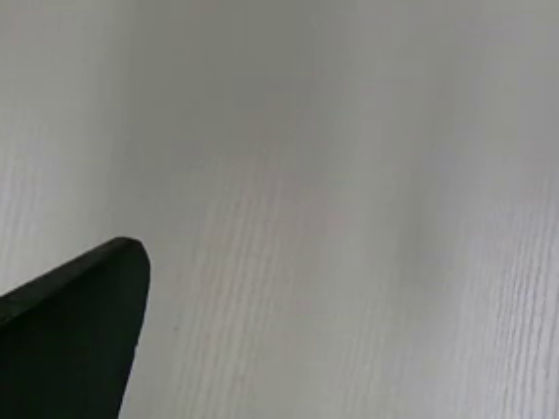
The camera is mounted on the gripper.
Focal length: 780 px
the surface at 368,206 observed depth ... 366 mm
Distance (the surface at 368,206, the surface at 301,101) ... 60 mm
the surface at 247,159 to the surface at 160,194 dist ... 45 mm
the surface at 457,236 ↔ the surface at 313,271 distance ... 70 mm
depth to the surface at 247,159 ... 375 mm
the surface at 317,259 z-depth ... 370 mm
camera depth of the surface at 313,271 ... 370 mm
